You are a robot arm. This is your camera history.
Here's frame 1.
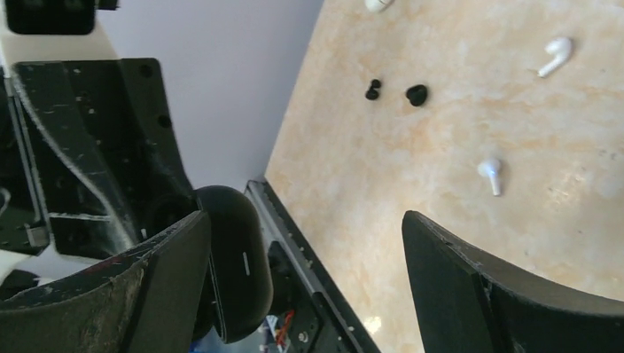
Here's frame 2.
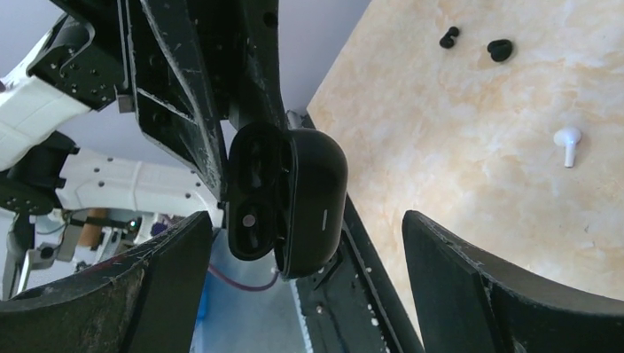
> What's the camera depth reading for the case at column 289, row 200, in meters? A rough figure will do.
0.15
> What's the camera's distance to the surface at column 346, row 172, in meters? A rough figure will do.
0.15
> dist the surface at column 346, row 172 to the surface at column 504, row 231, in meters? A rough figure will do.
0.24
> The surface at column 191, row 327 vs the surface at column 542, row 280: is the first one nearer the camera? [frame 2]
No
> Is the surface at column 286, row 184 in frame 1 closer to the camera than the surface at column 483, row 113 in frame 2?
No
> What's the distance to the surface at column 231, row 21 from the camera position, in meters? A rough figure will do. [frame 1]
0.68
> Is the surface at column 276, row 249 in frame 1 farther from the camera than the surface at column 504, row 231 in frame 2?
Yes
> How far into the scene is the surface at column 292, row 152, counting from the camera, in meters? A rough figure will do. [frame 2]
0.14
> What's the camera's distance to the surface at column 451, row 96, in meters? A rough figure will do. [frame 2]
0.43
